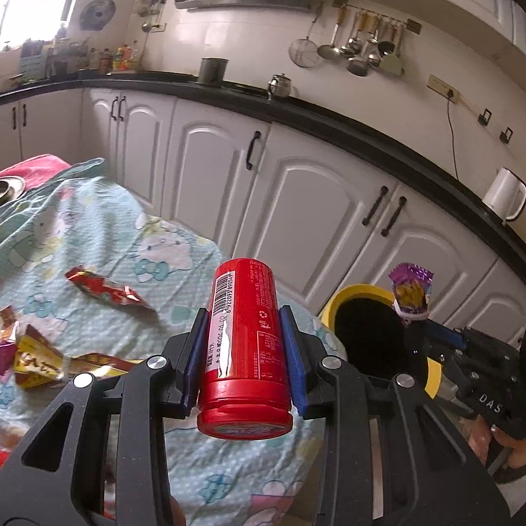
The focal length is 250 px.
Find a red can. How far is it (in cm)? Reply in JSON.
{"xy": [244, 399], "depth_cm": 7.4}
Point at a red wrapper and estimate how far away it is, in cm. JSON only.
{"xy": [114, 293], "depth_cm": 23.5}
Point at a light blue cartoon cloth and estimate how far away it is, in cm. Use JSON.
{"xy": [31, 260], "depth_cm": 23.6}
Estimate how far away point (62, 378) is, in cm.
14.5
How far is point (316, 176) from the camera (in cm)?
65.6
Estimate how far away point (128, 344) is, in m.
0.210
